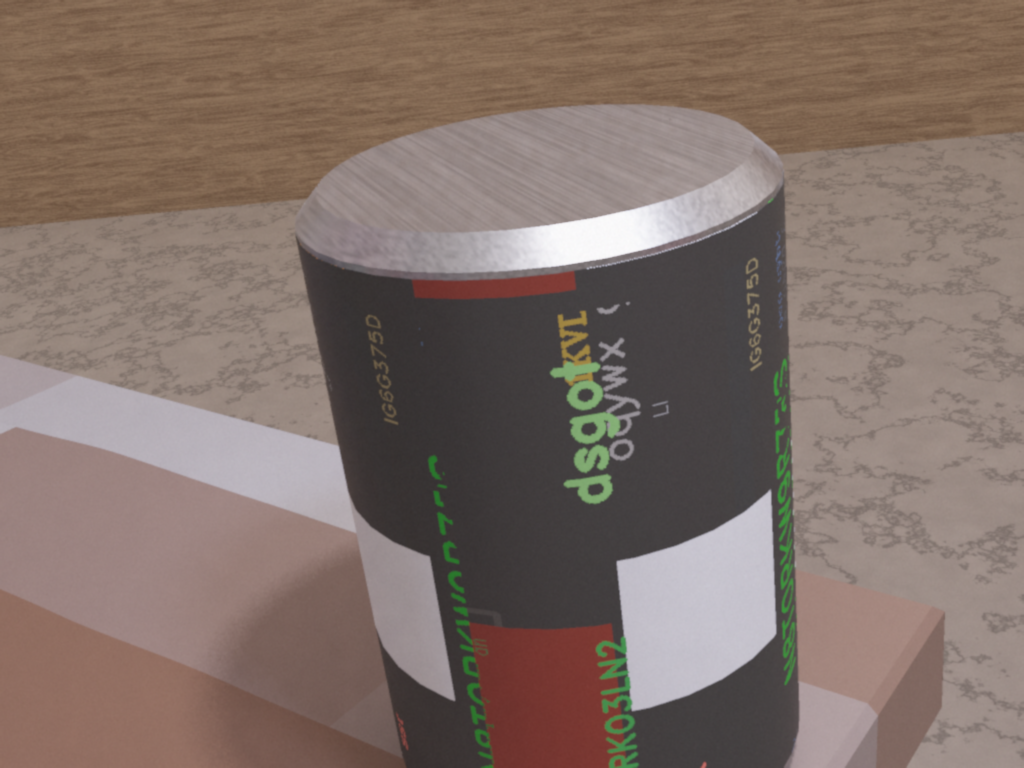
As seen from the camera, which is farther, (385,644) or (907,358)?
(907,358)

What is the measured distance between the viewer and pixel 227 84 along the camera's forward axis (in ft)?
11.424

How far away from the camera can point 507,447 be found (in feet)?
0.549

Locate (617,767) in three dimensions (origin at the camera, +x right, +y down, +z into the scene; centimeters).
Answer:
(1.6, 5.9, 19.0)

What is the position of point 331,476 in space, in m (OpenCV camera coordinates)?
(-0.049, 0.025, 0.337)

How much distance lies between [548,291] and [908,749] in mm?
148

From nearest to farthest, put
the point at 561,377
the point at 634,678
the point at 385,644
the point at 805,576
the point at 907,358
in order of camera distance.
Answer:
the point at 561,377, the point at 634,678, the point at 385,644, the point at 805,576, the point at 907,358

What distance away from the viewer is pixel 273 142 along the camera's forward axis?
139.51 inches

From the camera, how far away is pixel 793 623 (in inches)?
8.19

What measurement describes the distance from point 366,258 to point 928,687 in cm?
16.0

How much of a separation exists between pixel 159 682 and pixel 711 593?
0.444 feet

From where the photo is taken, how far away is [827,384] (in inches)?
84.14

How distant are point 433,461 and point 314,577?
5.11 inches

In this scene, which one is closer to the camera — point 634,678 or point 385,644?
point 634,678

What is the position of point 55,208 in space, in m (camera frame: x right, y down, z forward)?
(-1.361, -0.523, 3.692)

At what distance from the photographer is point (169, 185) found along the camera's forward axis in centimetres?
362.8

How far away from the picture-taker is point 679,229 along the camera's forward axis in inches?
6.28

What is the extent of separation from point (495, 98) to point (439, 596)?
10.993 feet

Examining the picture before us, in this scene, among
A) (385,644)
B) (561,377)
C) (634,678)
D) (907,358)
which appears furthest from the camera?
(907,358)

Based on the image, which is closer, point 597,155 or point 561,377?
point 561,377

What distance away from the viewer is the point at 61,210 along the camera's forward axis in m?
3.693

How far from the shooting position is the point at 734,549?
0.183 m

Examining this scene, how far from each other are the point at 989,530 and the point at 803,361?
60.8 centimetres
